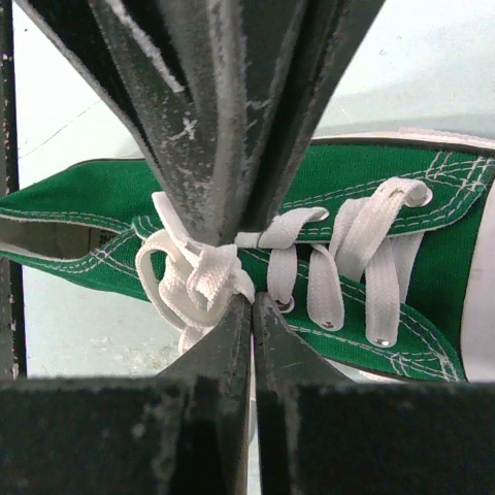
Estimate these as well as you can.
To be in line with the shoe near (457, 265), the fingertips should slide 2.5 in right.
